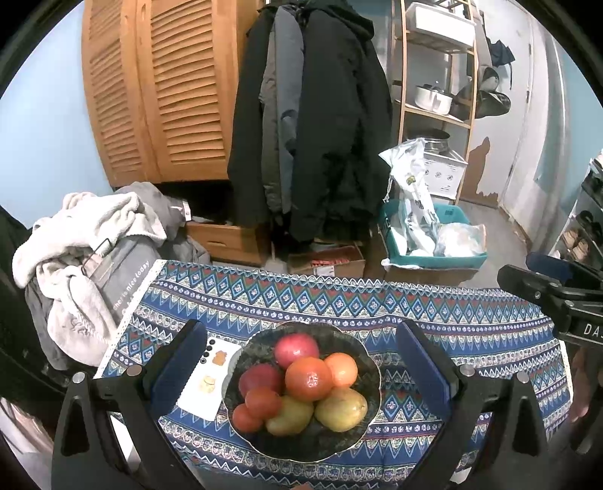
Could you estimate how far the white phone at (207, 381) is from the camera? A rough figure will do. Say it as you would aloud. Three hundred thirty-two millimetres.
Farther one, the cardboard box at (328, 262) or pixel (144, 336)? The cardboard box at (328, 262).
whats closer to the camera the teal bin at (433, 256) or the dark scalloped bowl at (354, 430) The dark scalloped bowl.
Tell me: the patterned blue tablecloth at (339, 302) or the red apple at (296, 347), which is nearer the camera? The red apple.
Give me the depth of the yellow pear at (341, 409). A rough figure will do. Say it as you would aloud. Two hundred fifty millimetres.
